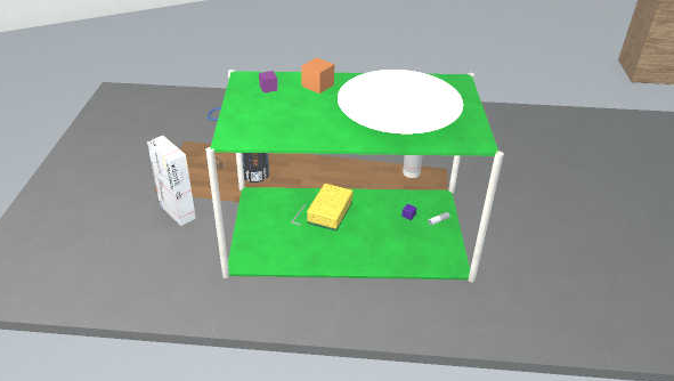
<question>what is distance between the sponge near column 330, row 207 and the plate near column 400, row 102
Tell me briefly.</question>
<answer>Somewhere around 1.0 feet.</answer>
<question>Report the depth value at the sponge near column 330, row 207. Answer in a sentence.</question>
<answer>It's about 4.5 feet away.</answer>
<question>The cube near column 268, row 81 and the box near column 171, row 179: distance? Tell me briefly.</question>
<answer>~1.0 feet</answer>
